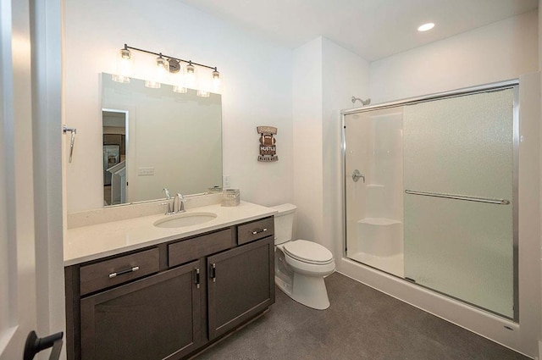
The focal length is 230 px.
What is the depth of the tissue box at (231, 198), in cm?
205.1
